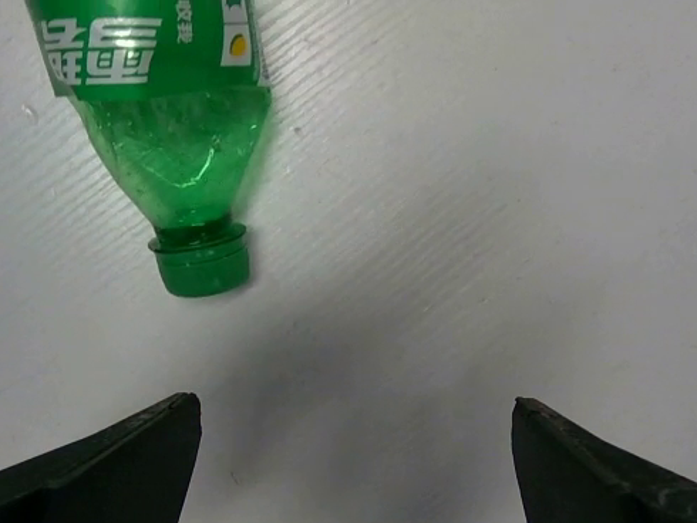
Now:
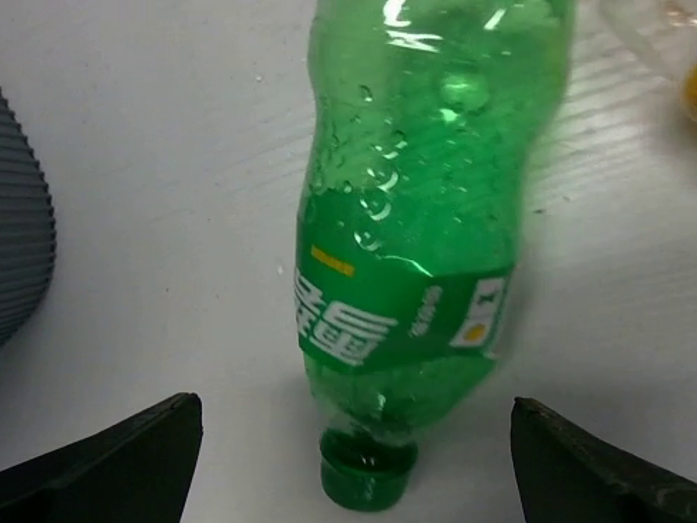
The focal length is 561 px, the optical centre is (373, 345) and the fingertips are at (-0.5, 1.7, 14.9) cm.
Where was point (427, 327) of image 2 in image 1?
[191, 30]
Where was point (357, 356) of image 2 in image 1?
[139, 71]
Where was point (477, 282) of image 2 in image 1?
out of view
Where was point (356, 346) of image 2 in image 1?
[133, 59]
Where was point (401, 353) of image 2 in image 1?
[179, 66]
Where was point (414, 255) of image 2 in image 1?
out of view
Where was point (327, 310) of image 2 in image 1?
[91, 35]
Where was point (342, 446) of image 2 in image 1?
[172, 240]
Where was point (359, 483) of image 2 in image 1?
[203, 277]
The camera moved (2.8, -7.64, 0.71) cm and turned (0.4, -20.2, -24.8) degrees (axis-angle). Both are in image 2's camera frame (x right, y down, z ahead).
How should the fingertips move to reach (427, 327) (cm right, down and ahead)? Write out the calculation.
Match in image 1: (191, 30)
Lens distortion: small
Without the rotation = (191, 30) rotated by (-0.4, 20.2, 24.8) degrees = (534, 33)
Parallax in y = 33 - 327 = -294 px
Pixels from centre = 33 - 345 = -312 px
Depth = (focal length * move down - pixels from centre * move ahead) / parallax = (561 * (-7.64) - (-312) * 0.71) / (-294) = (-4286.04 - (-221.52)) / (-294) = -4064.52 / (-294) = 13.8 cm
Right of the camera = (x - centre x) * depth / focal length = (427 - 373) * 13.8 / 561 = 1.3 cm
Down from the camera = (y - centre y) * depth / focal length = (327 - 345) * 13.8 / 561 = -0.4 cm
From the fingertips = (right, down, depth) - fingertips = (1.3, -0.4, 13.8) - (-0.5, 1.7, 14.9) = (1.8, -2.1, -1.1) cm
Between the fingers? no
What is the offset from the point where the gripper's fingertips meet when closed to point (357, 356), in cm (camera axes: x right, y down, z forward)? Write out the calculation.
Match in image 1: (139, 71)
Lens distortion: small
Without the rotation = (139, 71) rotated by (-0.4, 20.2, 24.8) degrees = (470, 59)
Parallax in y = 59 - 356 = -297 px
Pixels from centre = 59 - 345 = -286 px
Depth = (focal length * move down - pixels from centre * move ahead) / parallax = (561 * (-7.64) - (-286) * 0.71) / (-297) = (-4286.04 - (-203.06)) / (-297) = -4082.98 / (-297) = 13.7 cm
Right of the camera = (x - centre x) * depth / focal length = (357 - 373) * 13.7 / 561 = -0.4 cm
Down from the camera = (y - centre y) * depth / focal length = (356 - 345) * 13.7 / 561 = 0.3 cm
From the fingertips = (right, down, depth) - fingertips = (-0.4, 0.3, 13.7) - (-0.5, 1.7, 14.9) = (0.1, -1.4, -1.2) cm
Between the fingers? maybe
